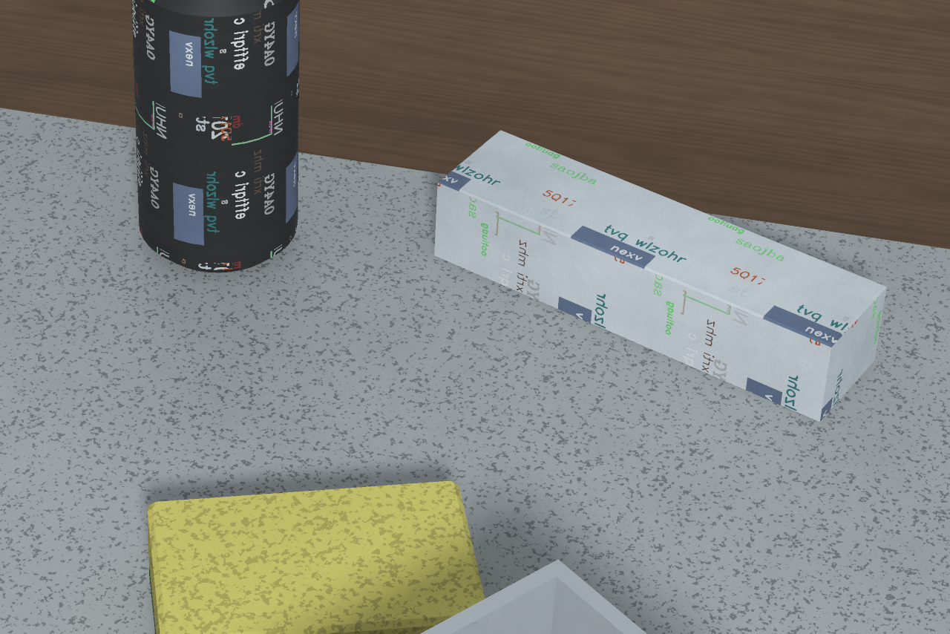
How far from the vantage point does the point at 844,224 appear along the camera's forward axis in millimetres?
2481

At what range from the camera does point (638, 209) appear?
1.170 meters

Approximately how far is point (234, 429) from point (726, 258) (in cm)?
20.7

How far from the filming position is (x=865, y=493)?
43.23 inches

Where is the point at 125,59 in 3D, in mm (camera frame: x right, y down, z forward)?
(-319, -235, 2633)

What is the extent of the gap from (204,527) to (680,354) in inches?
9.13

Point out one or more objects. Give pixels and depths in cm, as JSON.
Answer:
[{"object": "box", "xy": [660, 273], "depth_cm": 113.7}]

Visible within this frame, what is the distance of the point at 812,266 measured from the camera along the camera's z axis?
1.145 meters

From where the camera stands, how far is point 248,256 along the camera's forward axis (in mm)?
1180

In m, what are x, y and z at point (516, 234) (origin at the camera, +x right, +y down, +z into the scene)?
(0.017, -0.034, 1.170)

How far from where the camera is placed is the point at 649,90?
263.2 cm

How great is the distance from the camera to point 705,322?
1136 mm

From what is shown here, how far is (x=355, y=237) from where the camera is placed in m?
1.212

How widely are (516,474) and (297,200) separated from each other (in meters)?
0.175

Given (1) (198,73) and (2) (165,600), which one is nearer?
(2) (165,600)

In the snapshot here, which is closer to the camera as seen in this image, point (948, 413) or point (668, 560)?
point (668, 560)

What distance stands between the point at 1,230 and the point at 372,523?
0.880 ft

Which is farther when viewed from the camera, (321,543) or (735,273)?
(735,273)
